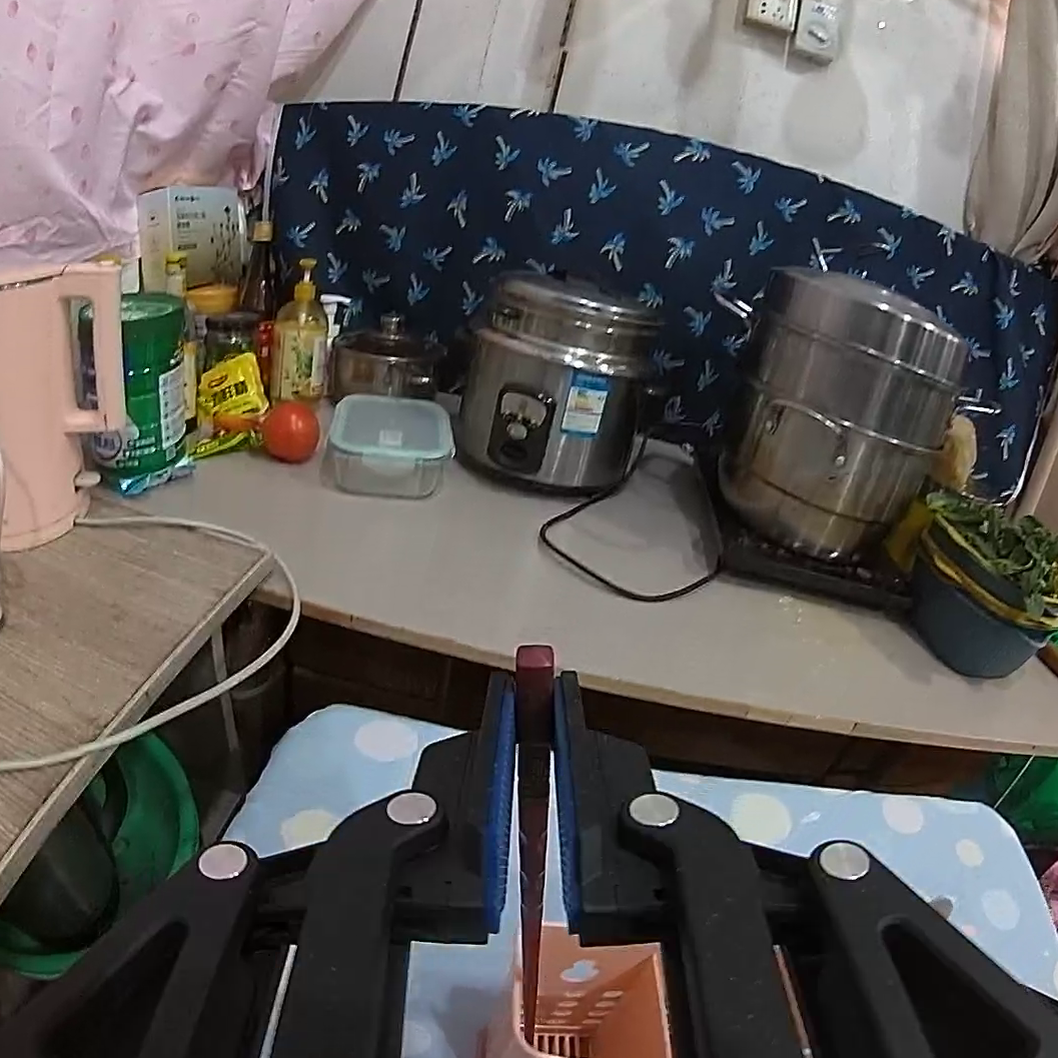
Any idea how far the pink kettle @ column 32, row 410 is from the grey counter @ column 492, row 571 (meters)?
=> 0.472 meters
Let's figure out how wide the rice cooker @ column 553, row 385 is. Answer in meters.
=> 0.226 meters
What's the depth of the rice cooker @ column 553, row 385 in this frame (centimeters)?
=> 71.1 centimeters
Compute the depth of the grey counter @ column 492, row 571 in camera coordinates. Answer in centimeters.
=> 61.8 centimeters
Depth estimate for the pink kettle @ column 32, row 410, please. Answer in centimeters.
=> 39.1 centimeters
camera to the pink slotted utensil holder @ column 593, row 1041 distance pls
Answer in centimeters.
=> 24.8 centimeters
